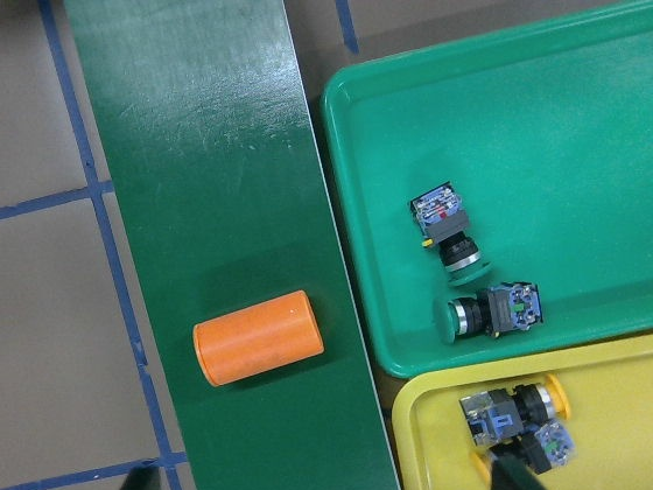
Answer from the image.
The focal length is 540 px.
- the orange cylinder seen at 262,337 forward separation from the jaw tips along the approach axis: 20.7 centimetres
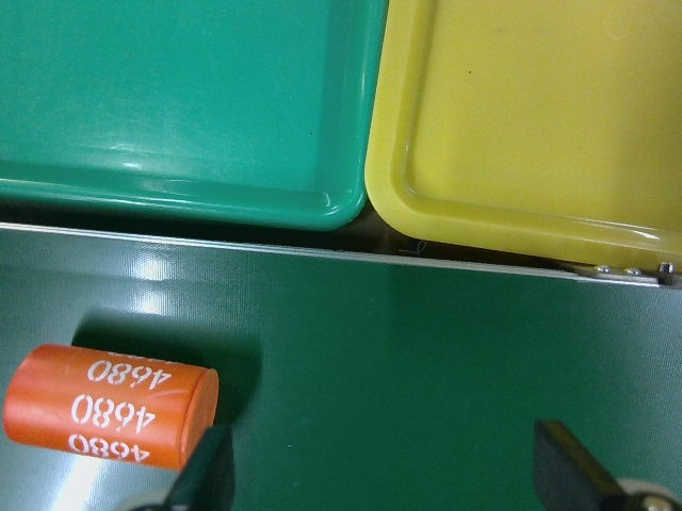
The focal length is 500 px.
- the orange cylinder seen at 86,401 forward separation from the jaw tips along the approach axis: 4.7 centimetres
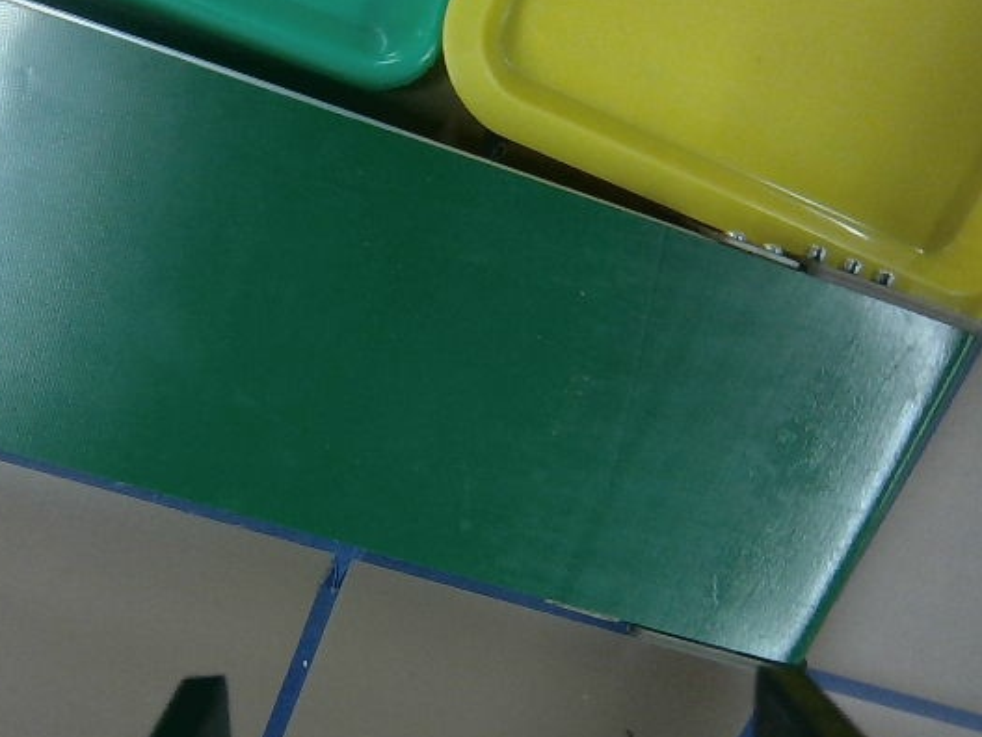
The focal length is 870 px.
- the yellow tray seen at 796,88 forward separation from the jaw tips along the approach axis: 20.7 centimetres
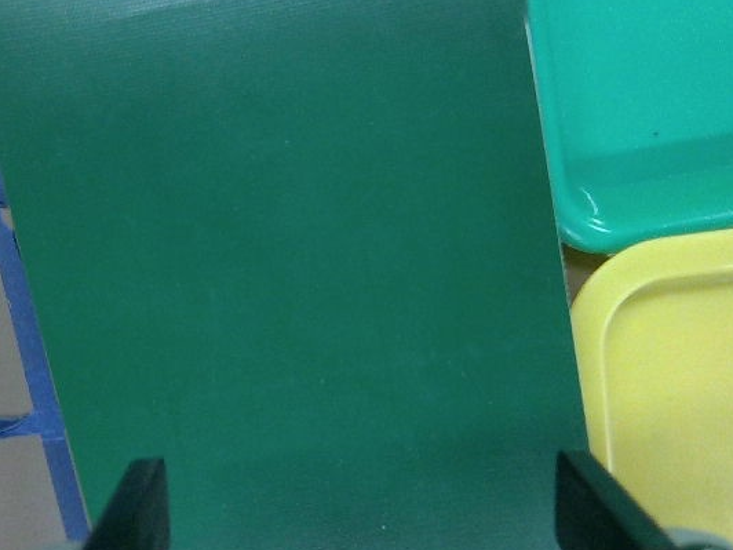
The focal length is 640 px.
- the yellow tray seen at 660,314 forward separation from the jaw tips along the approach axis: 9.1 centimetres
